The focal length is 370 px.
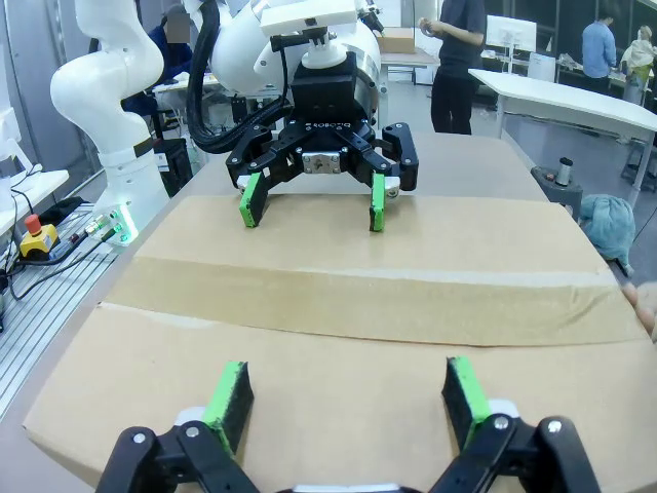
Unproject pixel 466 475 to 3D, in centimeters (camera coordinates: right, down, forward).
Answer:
(3.4, 5.3, 7.5)

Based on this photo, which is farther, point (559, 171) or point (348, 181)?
point (559, 171)

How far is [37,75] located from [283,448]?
336.7cm

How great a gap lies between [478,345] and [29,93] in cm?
332.1

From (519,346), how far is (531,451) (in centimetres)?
8.1

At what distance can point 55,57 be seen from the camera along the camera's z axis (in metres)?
2.15

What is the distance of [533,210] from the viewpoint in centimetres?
27.4

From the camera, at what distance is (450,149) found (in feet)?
2.19

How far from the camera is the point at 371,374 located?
151mm

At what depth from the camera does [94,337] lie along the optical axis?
0.17m

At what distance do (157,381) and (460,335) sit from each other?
0.465ft

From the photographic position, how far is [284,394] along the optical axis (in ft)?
0.47

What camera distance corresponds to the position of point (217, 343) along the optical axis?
0.549ft

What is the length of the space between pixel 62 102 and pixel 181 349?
57.3 cm

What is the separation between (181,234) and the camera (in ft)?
0.88

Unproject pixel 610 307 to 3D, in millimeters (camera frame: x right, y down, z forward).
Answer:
(162, 29, 168)

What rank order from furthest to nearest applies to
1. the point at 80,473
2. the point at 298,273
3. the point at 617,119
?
the point at 617,119
the point at 298,273
the point at 80,473

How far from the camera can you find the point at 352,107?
0.962 ft

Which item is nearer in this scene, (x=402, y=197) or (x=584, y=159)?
(x=402, y=197)

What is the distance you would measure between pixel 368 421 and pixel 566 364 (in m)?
0.10

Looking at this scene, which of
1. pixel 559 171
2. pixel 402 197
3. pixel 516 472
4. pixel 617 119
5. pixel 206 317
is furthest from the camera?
pixel 559 171

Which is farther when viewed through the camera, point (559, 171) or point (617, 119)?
point (559, 171)

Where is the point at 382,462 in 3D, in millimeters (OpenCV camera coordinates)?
(19, 73, 116)
